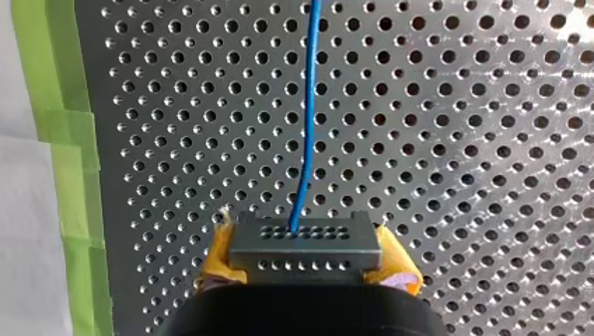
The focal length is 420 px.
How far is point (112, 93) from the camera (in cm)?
31.1
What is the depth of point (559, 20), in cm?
25.0
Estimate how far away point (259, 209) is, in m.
0.320
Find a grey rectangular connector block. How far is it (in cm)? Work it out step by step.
Position in the image: (324, 255)
Edges: (230, 249), (378, 247)
Span in the image = sqrt((378 - 230)^2 + (249 - 247)^2) = 148 px
Actual span ≈ 4.0 cm
Depth = focal length * actual span / span in the image = 420 * 4.0 / 148 = 11.4 cm
